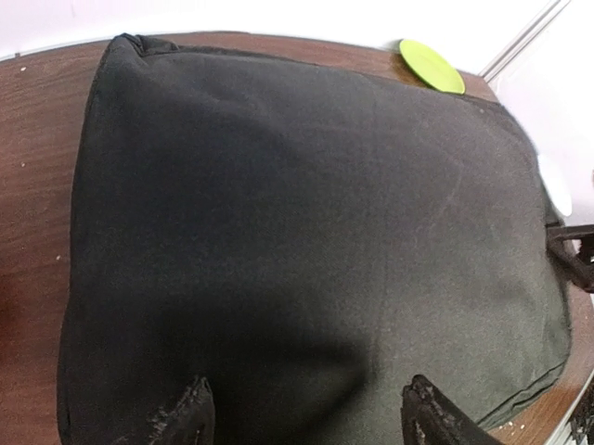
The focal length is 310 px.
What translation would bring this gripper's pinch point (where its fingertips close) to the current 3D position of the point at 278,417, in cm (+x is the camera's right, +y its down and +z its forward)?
(-1.0, 1.3, 0.4)

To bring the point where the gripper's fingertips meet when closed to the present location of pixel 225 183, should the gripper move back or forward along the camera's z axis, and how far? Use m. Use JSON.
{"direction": "forward", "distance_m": 0.019}

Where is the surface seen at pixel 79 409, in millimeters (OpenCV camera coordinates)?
(-84, 66, 82)

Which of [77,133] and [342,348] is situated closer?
[342,348]

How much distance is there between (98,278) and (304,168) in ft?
0.295

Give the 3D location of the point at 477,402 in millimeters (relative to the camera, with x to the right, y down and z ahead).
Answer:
(94, 93, 135)

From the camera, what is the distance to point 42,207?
20.7 cm

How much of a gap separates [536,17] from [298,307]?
2.756ft

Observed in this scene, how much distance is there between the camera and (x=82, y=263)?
0.097 m

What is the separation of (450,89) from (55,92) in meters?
0.615

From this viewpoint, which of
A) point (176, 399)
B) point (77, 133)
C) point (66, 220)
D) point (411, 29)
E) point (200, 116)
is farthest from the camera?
point (411, 29)

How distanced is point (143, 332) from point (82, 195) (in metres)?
0.061

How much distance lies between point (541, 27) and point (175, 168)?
0.845m

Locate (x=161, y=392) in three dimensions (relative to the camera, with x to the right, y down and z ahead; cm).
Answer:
(-4.9, 5.5, 9.0)

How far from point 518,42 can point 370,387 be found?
0.842 metres

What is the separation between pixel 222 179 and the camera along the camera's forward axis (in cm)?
11.2

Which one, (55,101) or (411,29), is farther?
(411,29)

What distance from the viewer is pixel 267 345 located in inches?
4.00

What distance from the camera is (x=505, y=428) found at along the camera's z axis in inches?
11.11

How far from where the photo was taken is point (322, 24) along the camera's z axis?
433mm

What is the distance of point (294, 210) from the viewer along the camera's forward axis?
0.382 feet

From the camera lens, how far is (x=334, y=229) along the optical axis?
0.120 m

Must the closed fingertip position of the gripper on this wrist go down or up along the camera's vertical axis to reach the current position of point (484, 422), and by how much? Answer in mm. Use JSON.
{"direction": "down", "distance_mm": 64}

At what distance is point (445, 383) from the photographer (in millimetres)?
125

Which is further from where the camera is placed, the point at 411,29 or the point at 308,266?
the point at 411,29

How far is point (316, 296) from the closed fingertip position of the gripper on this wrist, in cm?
3.4

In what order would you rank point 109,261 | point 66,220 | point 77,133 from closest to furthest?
point 109,261, point 66,220, point 77,133
